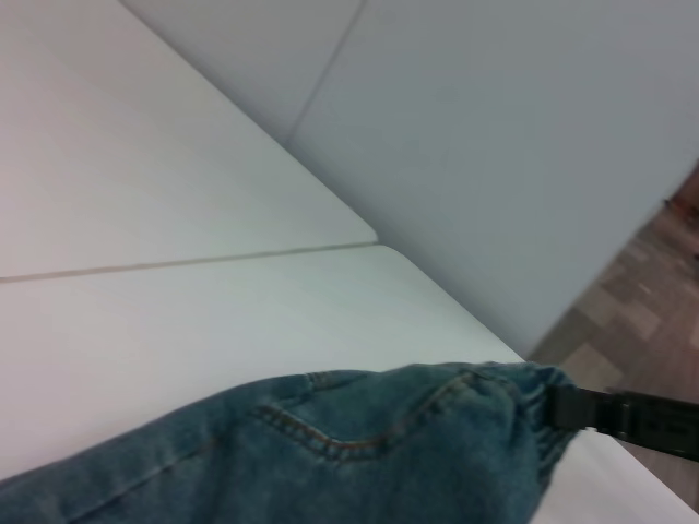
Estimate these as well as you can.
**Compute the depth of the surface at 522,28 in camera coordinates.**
Depth: 64.7 cm.

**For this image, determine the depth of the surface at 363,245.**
67.9 cm or so.

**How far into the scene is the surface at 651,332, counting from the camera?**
Around 338.8 cm.

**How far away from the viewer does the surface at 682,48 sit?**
The surface at 682,48 sits about 58.0 cm away.

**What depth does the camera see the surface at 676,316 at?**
Maybe 392.8 cm.

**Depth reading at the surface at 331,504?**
31.7 cm from the camera.

